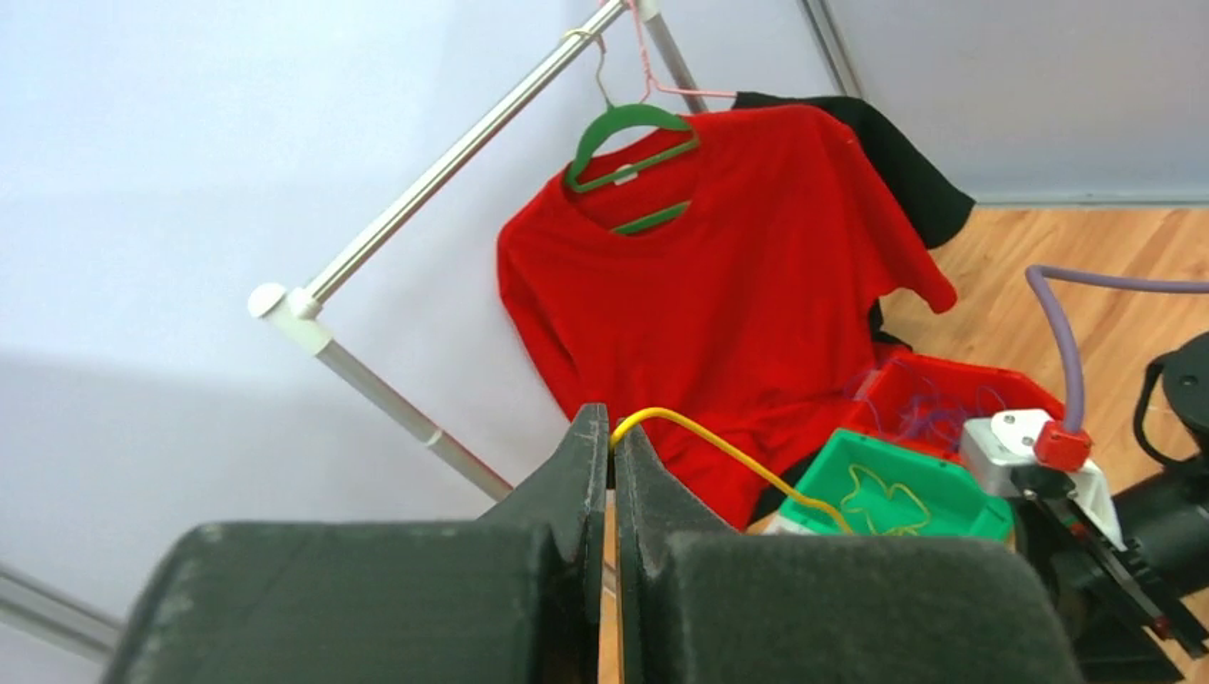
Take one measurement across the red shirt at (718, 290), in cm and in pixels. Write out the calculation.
Physical size ≈ 47.0 cm
Opposite edges: (554, 397), (882, 185)
Size in pixels = √((882 − 554)² + (397 − 185)²) = 391 px
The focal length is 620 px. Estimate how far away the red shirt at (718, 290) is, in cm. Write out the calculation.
Distance from the camera = focal length × physical size / size in pixels = 620 × 47.0 / 391 = 74.5 cm
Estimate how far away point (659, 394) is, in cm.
82.3
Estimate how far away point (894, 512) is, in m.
0.66
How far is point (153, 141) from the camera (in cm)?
57.7
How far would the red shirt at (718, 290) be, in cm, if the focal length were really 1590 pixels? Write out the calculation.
Distance from the camera = focal length × physical size / size in pixels = 1590 × 47.0 / 391 = 191.1 cm
